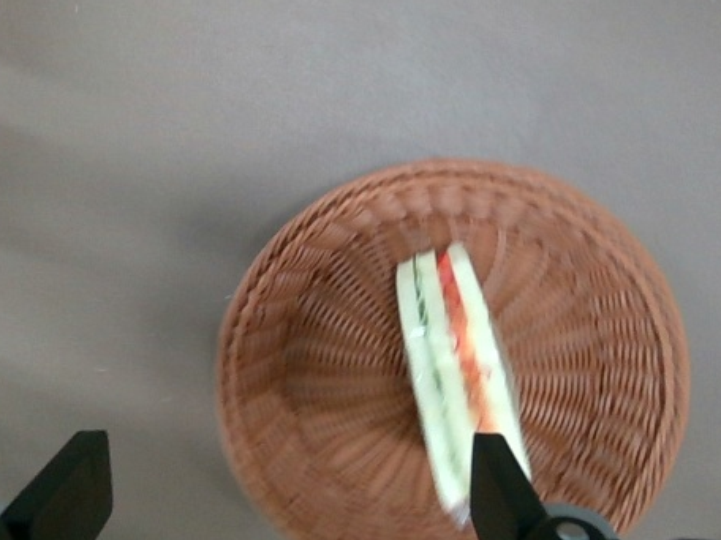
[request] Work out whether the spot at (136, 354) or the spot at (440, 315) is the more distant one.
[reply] spot at (136, 354)
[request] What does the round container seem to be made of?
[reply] It seems to be made of woven wicker or a similar wicker-like material.
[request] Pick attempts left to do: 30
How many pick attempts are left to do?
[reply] There are 30 pick attempts left to do.
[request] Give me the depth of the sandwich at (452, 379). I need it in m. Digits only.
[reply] 0.346
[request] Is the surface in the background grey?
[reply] Yes, the background surface is grey.
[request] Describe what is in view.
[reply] A round, reddish-brown woven basket rests on a plain grey surface, with what looks like a wrapped sandwich inside it. The sandwich has pale slices with green and red-orange layers between them. Two black gripper fingers show at the bottom of the view, one at the left and one over the basket.
